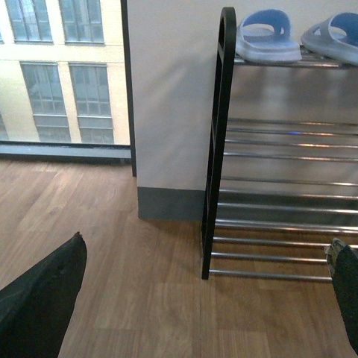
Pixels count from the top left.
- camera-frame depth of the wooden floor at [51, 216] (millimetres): 931
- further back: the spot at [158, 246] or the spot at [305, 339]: spot at [158, 246]
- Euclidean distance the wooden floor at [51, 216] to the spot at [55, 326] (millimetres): 933
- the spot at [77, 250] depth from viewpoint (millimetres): 90
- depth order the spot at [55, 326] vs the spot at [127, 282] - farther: spot at [127, 282]
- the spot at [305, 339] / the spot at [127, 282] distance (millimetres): 399
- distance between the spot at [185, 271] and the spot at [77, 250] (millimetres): 669
